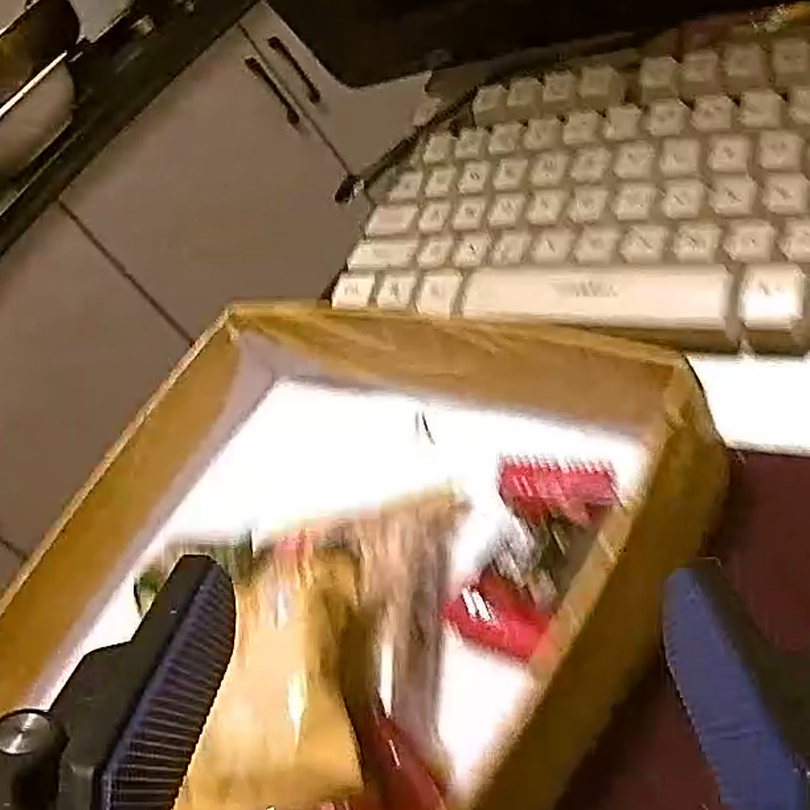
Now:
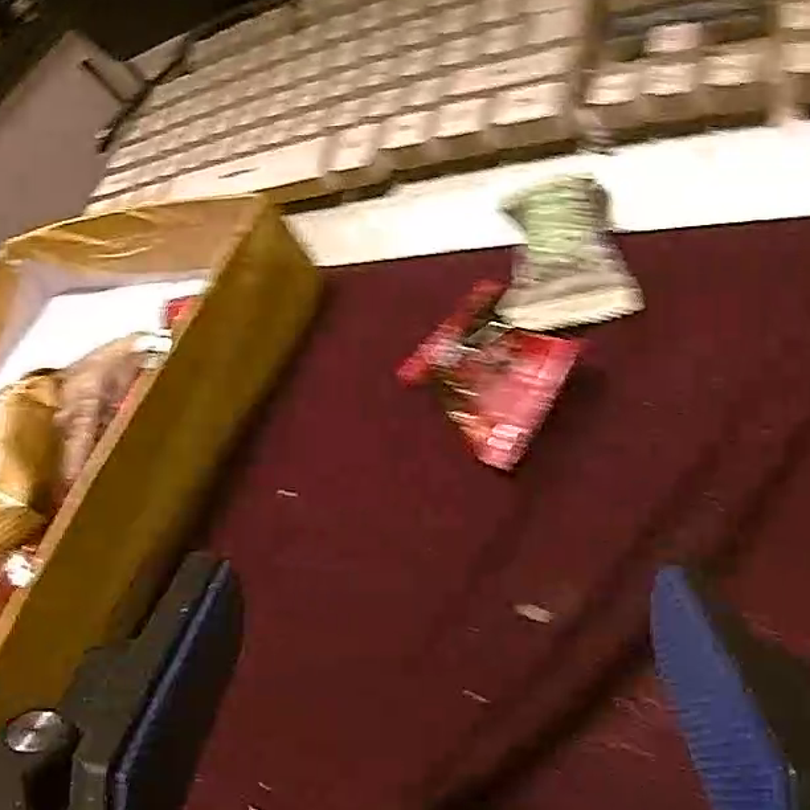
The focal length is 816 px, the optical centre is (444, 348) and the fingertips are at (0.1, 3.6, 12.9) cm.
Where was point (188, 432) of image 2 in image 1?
[589, 685]
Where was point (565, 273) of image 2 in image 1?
out of view
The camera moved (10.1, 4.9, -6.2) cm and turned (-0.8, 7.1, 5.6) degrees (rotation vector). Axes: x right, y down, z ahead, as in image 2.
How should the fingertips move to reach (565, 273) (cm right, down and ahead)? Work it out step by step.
Match in image 1: out of view, so can't triangulate
Estimated depth ≈ 22.3 cm
Right of the camera = (x - centre x) × depth / focal length = (565 - 444) × 22.3 / 816 = 3.3 cm
Down from the camera = (y - centre y) × depth / focal length = (273 - 348) × 22.3 / 816 = -2.0 cm
Offset = (right, down, depth) - fingertips = (3.3, -2.0, 22.3) - (0.1, 3.6, 12.9) = (3.2, -5.6, 9.4) cm
Would closing now pinch that exact spot? no
